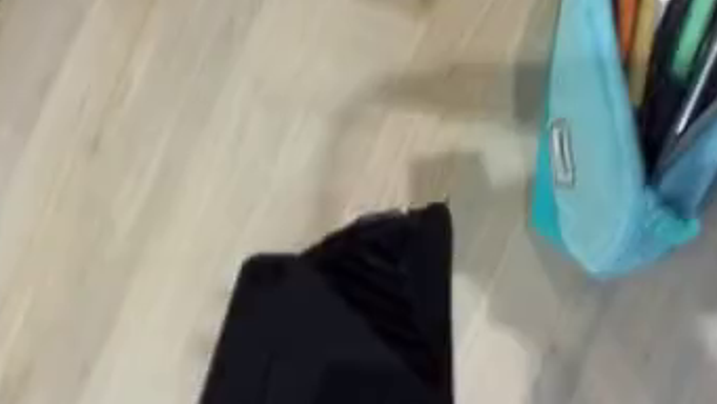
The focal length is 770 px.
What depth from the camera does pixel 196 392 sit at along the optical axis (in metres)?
0.454

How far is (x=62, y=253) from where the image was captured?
467 mm

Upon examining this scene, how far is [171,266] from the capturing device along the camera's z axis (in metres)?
0.454

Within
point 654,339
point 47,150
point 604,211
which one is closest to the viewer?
point 604,211

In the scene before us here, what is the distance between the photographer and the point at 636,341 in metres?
0.403

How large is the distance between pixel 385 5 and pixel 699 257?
220 millimetres

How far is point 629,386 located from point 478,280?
99 mm

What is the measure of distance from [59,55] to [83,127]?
0.043 m

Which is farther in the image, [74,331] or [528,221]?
[74,331]

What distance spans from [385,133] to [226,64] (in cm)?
9.9

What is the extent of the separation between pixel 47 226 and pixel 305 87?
0.561 feet

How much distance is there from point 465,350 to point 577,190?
11.7 cm

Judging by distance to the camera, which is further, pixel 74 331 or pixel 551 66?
pixel 74 331

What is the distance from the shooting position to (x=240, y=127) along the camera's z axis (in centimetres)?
44.2

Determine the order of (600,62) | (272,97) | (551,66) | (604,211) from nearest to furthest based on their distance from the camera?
1. (600,62)
2. (604,211)
3. (551,66)
4. (272,97)

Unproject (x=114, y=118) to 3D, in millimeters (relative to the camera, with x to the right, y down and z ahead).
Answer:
(-138, -48, 457)

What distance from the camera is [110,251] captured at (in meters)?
0.461

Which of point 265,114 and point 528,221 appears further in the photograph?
point 265,114

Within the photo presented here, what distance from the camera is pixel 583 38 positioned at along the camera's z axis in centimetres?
31.9

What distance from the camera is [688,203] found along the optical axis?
0.325m

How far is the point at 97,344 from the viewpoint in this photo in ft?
1.525

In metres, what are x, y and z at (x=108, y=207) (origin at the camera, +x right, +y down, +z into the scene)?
(-0.141, 0.002, 0.460)

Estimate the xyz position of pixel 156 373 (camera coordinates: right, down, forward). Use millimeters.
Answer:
(-113, 97, 458)
